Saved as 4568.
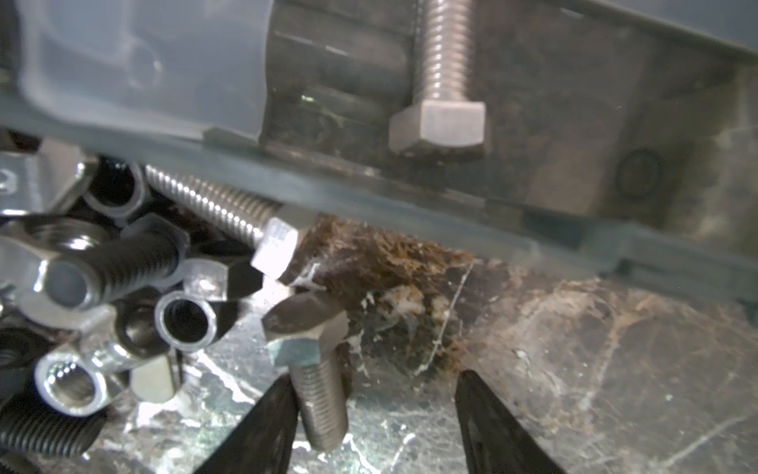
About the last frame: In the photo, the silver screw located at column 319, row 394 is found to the left of the gripper.
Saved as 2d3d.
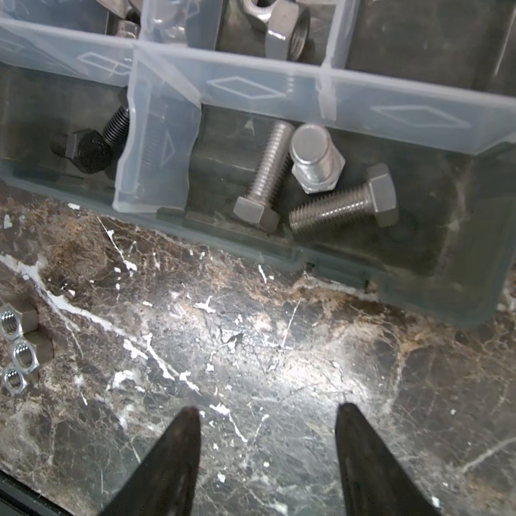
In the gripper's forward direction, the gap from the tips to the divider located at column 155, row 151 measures 8.0 cm.
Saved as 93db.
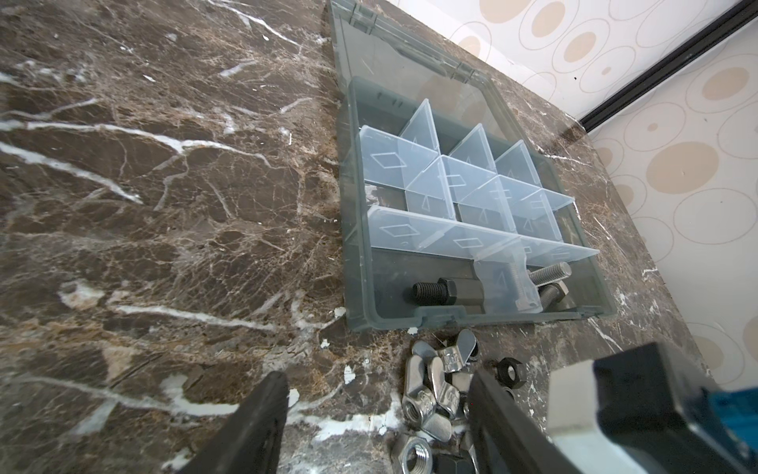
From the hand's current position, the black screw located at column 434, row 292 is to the right.
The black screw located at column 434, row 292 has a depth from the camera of 21.9 cm.
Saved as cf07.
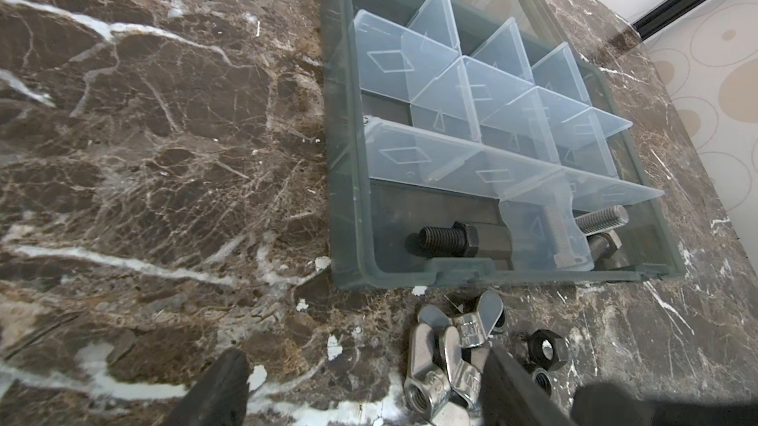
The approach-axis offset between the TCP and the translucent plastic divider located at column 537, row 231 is 13.1 cm.
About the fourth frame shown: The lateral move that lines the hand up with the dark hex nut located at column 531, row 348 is 11.6 cm right.
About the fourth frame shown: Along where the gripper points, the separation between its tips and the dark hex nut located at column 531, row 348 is 9.4 cm.
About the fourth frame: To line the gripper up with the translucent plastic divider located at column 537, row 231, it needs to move 12.3 cm right.
